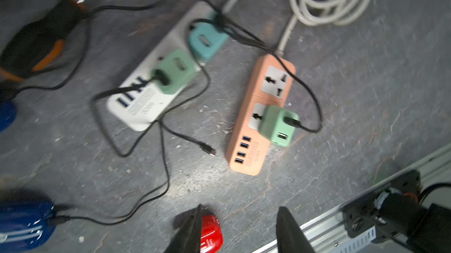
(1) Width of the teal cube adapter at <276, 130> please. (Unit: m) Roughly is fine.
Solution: Approx. 0.04m.
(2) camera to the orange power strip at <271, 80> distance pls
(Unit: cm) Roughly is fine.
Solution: Approx. 24cm.
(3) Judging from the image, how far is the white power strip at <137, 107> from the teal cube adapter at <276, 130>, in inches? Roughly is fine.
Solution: Approx. 6in.
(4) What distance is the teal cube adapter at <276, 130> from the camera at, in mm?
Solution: Approx. 206mm.
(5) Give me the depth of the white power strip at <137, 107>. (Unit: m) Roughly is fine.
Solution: Approx. 0.21m.
